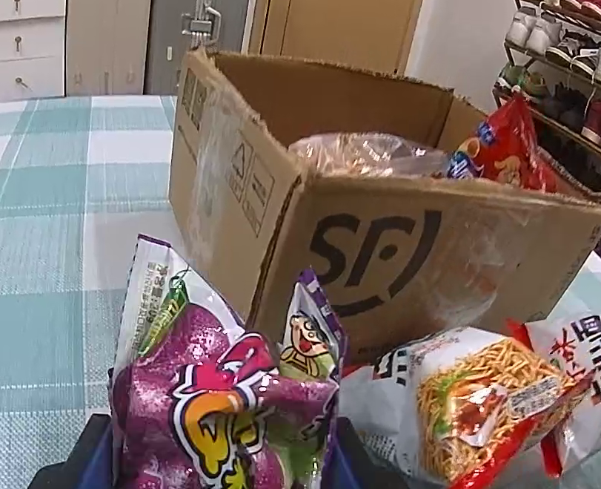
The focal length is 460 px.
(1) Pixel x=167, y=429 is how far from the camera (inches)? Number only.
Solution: 3.4
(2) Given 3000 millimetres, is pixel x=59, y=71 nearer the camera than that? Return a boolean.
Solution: true
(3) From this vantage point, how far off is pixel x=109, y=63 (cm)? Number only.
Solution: 148.2
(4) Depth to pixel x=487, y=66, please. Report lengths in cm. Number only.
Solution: 205.2
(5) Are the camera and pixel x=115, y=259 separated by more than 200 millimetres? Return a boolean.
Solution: true
